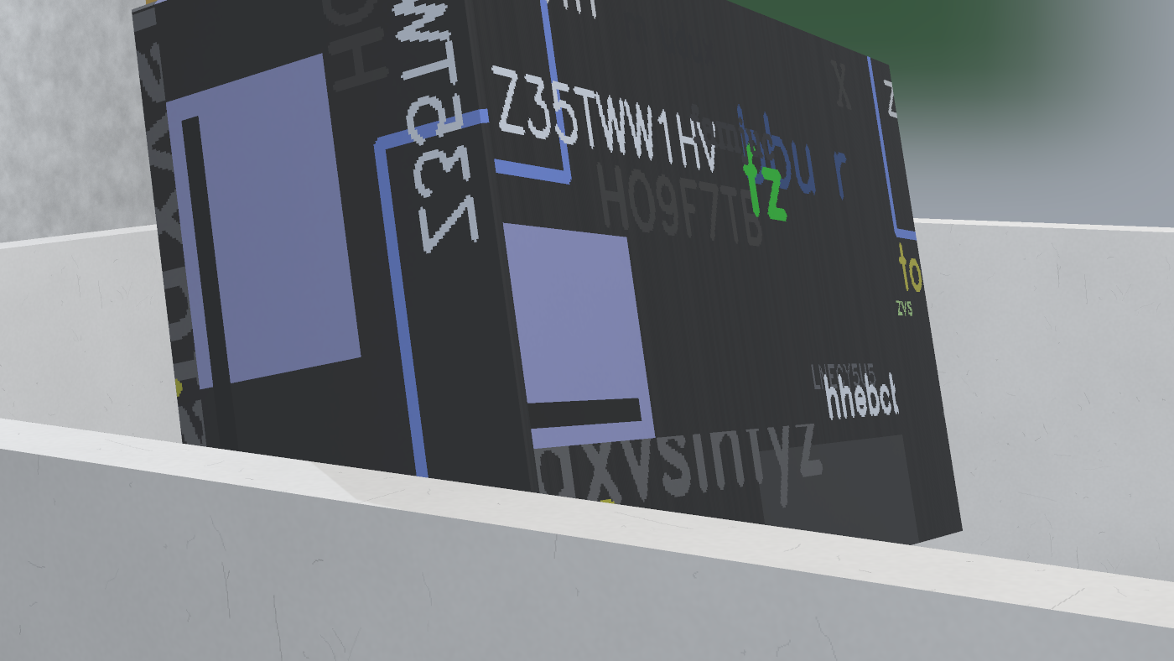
The box seen at [548, 253] sits 24.2 cm from the camera.
The camera sees point [1032, 554] at a depth of 43.4 cm.
In this image, the depth of point [832, 516] is roughly 31.1 cm.
Point [374, 286] lies at roughly 24.3 cm from the camera.
Looking at point [1145, 539] and point [106, 114], the camera sits closer to point [1145, 539].
The 3D distance between the box seen at [548, 253] and point [374, 286] comes to 2.5 cm.
Along the camera's viewing axis, point [863, 371] is 33.6 cm out.
The depth at point [853, 613] is 14.1 cm.
